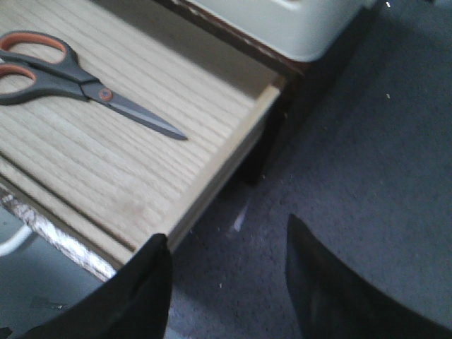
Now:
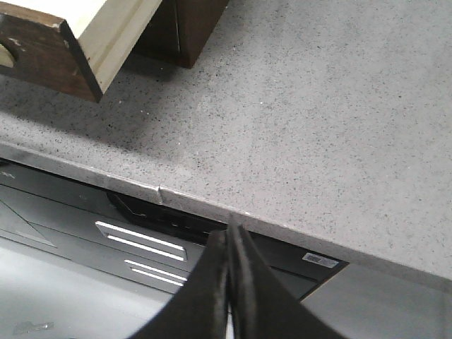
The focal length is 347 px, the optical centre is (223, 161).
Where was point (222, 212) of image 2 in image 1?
out of view
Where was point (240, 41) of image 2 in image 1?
[317, 162]
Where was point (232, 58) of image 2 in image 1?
[302, 183]
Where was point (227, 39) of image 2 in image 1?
[303, 156]
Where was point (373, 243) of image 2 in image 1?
out of view
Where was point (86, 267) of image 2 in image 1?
hidden
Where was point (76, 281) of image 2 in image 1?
hidden
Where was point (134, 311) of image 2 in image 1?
hidden
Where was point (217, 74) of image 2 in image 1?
[281, 201]
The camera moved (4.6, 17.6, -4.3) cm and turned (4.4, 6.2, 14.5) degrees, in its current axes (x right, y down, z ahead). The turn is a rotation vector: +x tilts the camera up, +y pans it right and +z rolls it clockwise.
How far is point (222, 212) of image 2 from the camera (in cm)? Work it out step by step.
Match in image 1: out of view, so can't triangulate
Depth ≈ 36.1 cm
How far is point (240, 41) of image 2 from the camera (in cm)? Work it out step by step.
Match in image 1: (317, 162)
Lens distortion: small
Without the rotation = (317, 162) rotated by (-4.4, -6.2, -14.5) degrees = (279, 170)
Shift in y = 170 - 41 = 129 px
Pixels from centre = 170 - 161 = 9 px
Depth = (focal length · move down - pixels from centre · move ahead) / shift = (347 · 17.6 - 9 · (-4.3)) / 129 = (6107.2 - (-38.7)) / 129 = 6145.9 / 129 = 47.6 cm
